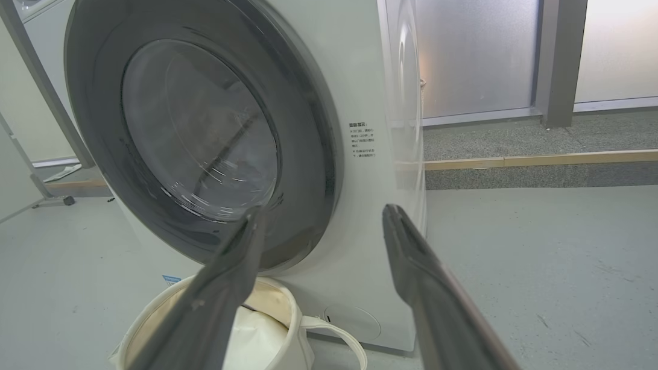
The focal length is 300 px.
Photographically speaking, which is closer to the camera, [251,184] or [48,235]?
[251,184]

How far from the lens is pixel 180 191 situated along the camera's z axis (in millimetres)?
574

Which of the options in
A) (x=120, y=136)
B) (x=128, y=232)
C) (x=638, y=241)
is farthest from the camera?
(x=128, y=232)

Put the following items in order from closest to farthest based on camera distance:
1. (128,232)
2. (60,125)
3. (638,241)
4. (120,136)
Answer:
(120,136), (638,241), (128,232), (60,125)

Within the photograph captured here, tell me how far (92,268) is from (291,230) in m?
1.145

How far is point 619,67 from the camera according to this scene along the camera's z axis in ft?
3.327

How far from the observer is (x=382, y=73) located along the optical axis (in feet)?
1.108

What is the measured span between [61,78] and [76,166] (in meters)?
2.247

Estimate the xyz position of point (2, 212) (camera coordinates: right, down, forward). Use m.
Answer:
(-2.003, 0.172, 1.697)

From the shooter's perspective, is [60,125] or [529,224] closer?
[529,224]

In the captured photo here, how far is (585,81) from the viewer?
1.064 m

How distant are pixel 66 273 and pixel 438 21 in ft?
5.795

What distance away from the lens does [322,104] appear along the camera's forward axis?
0.352 meters

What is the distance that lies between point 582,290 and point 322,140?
67.9cm

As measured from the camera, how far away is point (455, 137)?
118.9 cm

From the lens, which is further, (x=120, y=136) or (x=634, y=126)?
(x=634, y=126)

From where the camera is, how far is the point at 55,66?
484mm

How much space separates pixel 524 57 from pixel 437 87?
1.076ft

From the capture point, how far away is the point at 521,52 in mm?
1102

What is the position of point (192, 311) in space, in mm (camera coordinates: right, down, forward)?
(-30, 28, 66)

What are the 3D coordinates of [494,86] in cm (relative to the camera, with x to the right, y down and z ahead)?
(67.1, -40.0, 118.7)

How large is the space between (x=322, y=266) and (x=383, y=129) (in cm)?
27.2

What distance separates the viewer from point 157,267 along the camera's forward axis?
735 millimetres
